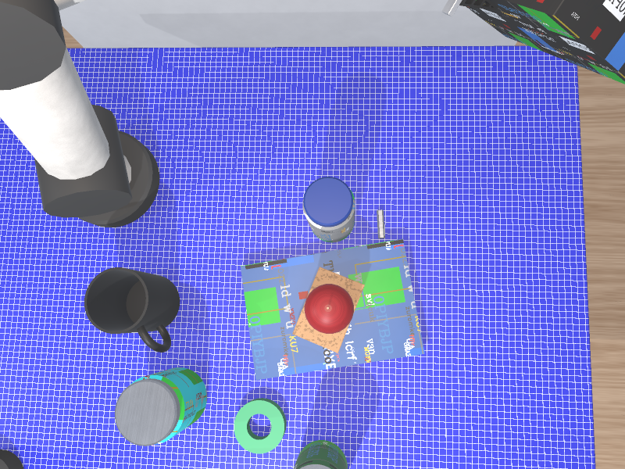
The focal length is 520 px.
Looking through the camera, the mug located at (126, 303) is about 72.5 centimeters away.
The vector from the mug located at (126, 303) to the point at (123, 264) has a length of 5.6 centimeters.
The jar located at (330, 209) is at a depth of 59.6 centimeters.
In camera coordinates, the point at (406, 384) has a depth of 68.4 centimeters.
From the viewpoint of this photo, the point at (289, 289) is 69.6 centimeters away.
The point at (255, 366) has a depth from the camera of 68.4 centimeters.
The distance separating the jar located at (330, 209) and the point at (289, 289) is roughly 15.2 centimeters.
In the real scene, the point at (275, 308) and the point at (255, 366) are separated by 8.0 centimeters, point to point.
